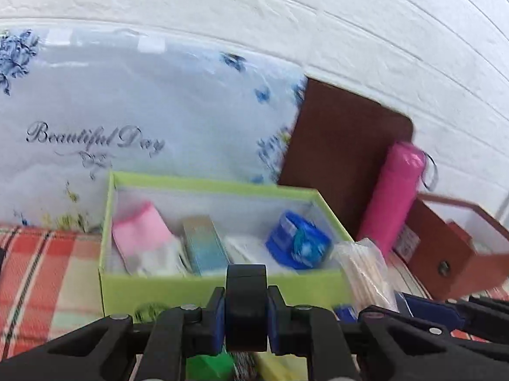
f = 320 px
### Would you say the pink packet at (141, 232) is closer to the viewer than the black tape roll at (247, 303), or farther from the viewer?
farther

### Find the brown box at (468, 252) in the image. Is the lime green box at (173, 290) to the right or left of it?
left

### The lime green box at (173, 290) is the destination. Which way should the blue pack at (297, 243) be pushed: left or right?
left

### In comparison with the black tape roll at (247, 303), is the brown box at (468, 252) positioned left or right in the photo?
right

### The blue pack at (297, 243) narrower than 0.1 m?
yes

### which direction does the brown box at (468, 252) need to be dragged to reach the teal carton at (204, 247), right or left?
left

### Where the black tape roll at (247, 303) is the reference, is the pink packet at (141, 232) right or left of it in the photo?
left

